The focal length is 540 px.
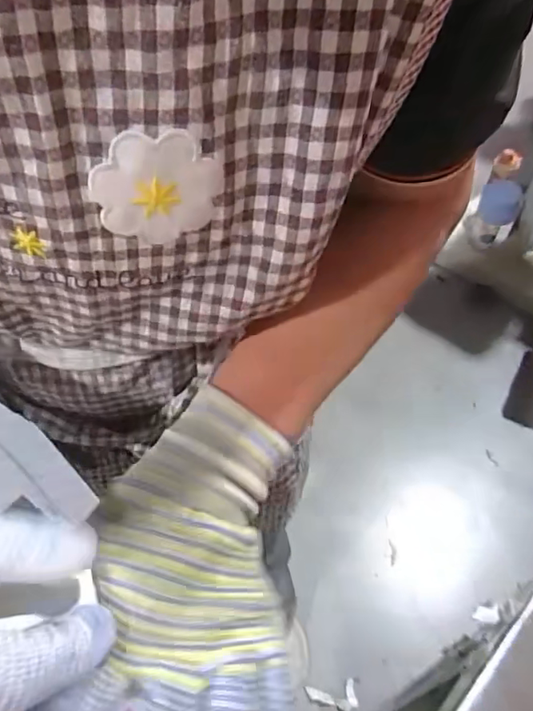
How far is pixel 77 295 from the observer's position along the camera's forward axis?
0.235 meters

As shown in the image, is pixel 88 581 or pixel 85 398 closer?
pixel 88 581

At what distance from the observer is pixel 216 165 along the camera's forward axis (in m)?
0.193

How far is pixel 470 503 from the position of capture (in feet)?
4.016

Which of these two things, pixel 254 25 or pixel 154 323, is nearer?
pixel 254 25

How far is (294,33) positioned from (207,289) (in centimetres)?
11.1

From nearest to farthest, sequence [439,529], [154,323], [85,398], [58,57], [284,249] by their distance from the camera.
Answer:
[58,57], [284,249], [154,323], [85,398], [439,529]

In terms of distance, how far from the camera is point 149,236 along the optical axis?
210 mm

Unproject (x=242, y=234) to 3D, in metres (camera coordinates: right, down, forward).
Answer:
(-0.011, -0.051, 0.226)

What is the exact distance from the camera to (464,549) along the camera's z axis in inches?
45.93

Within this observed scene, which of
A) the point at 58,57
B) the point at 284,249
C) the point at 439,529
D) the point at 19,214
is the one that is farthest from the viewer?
the point at 439,529

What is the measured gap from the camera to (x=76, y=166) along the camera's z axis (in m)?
0.183

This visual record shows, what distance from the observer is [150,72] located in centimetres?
16.0

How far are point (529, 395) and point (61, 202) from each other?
1328mm

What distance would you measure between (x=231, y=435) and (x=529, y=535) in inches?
43.94

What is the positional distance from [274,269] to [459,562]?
3.596 ft

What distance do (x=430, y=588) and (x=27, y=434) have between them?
3.145 feet

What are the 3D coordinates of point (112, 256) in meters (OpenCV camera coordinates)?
(-0.064, -0.041, 0.216)

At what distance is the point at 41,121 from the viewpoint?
164mm

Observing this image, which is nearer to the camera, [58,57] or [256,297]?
[58,57]

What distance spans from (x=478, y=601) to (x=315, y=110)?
1.118 meters

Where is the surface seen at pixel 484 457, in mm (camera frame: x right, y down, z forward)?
(486, 229, 1260)

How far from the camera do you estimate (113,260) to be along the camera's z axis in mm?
218
